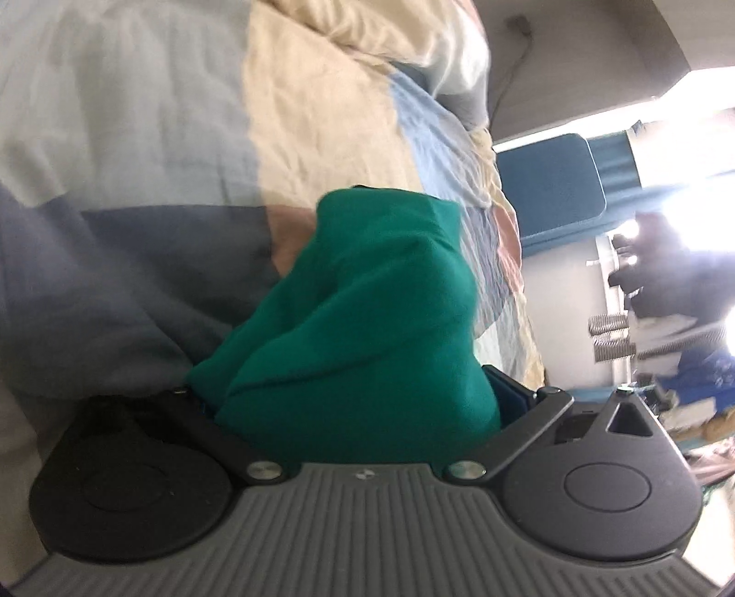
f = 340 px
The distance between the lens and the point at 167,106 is 0.12 m.
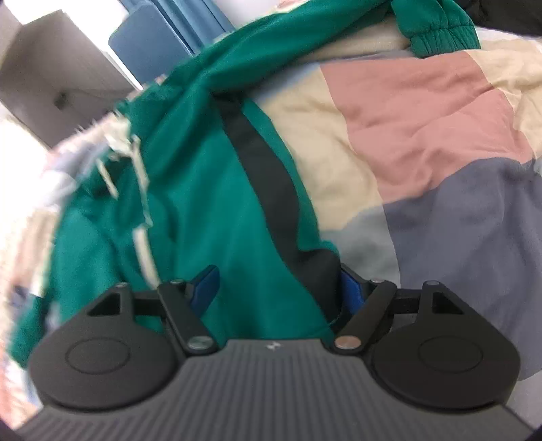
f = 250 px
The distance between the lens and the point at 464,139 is 0.14 m.
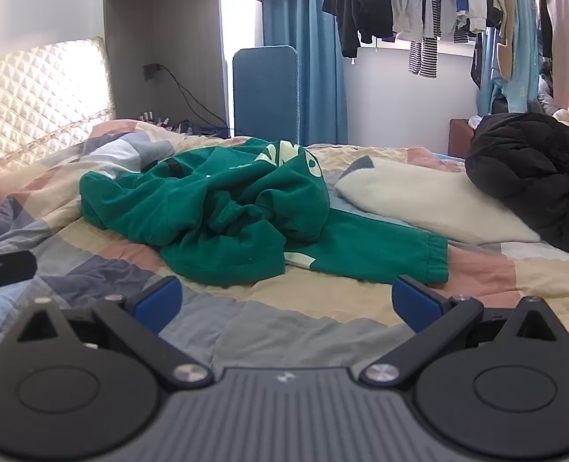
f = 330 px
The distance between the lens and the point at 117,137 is 1.00 m.
